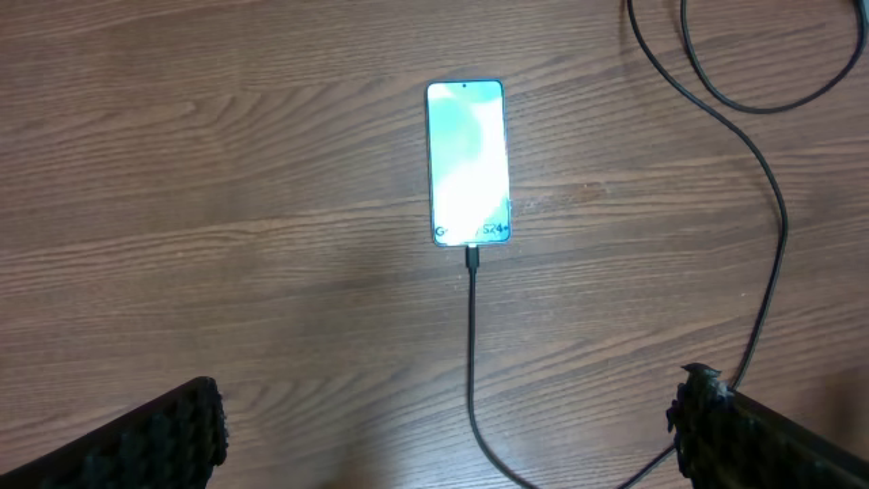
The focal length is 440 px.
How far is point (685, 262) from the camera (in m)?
0.440
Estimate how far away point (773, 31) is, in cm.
44.0
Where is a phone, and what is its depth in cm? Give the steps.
Pixel: (467, 162)
Endpoints: (464, 80), (472, 244)
Span in the image = sqrt((472 - 464)^2 + (244 - 80)^2) = 164 px
Physical span: about 15.8 cm
Distance = focal length * physical span / span in the image = 440 * 15.8 / 164 = 42.4 cm
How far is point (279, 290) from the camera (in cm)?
42.9
